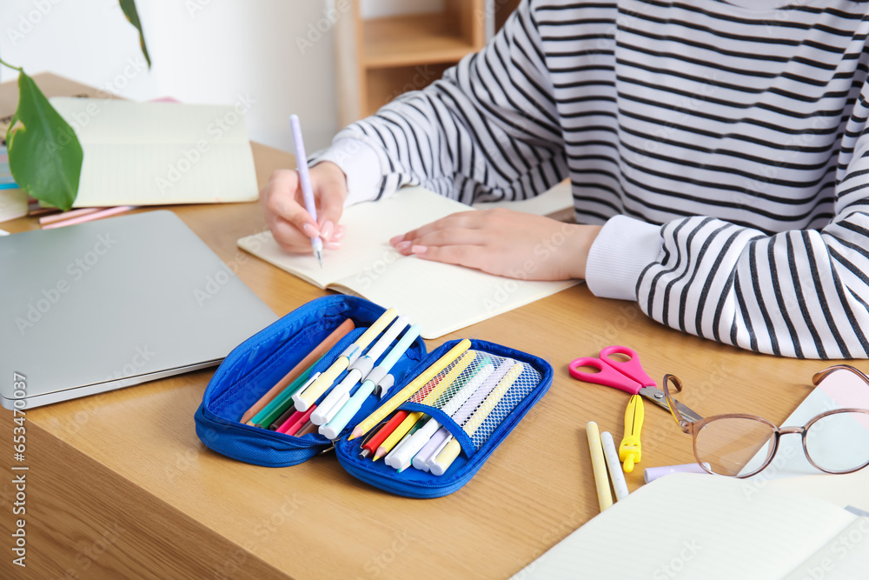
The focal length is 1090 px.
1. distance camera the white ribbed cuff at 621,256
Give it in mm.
820 millimeters
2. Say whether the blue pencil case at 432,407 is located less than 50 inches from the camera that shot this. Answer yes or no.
Yes
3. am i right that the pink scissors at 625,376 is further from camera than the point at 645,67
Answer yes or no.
No
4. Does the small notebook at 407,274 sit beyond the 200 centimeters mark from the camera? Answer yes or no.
No
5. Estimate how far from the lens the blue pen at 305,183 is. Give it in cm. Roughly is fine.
89 centimeters
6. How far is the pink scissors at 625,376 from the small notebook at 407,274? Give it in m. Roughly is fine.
0.20 meters
